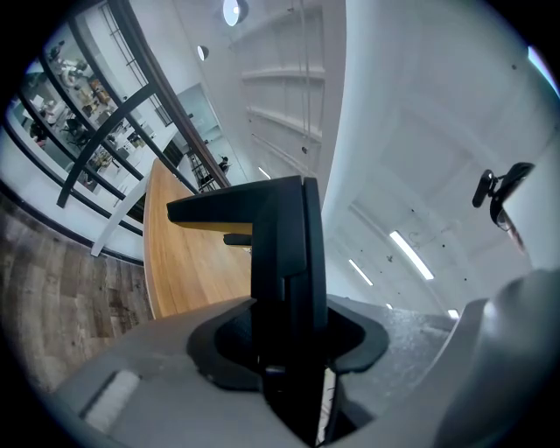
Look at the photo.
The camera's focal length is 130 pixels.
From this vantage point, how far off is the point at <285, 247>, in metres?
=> 0.083
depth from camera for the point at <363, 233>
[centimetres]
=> 375.3
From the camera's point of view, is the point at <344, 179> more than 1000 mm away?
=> Yes.
